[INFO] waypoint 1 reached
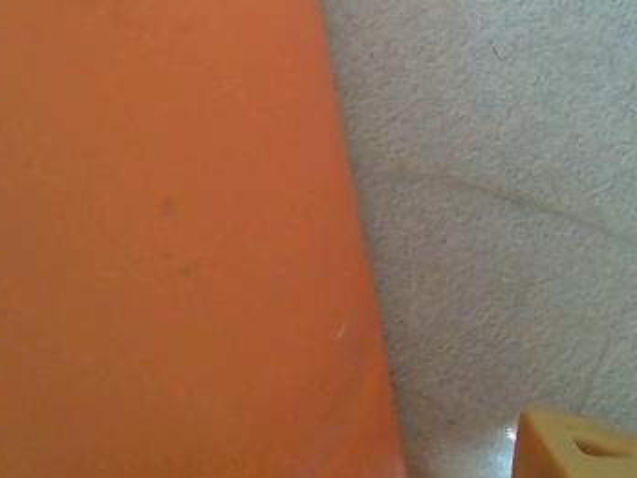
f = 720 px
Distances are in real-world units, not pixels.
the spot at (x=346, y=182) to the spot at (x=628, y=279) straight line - 4 cm.
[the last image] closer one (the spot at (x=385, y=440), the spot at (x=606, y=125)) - The spot at (x=606, y=125).
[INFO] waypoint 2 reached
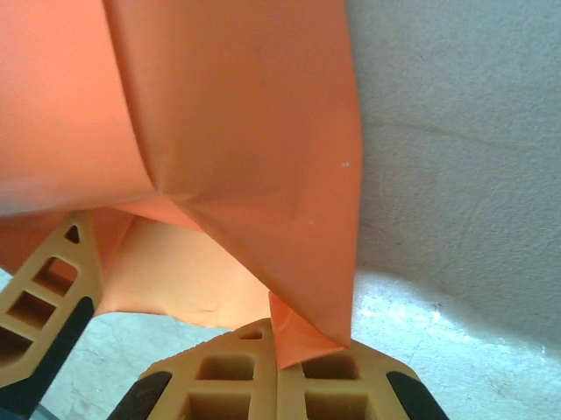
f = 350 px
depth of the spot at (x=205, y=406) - 6 cm.
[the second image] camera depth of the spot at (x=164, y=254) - 16 cm.
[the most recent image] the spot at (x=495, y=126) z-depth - 8 cm.
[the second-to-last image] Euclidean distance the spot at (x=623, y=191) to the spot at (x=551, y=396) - 3 cm.
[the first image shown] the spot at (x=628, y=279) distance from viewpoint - 9 cm.
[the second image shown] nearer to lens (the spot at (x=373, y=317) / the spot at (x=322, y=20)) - The spot at (x=322, y=20).
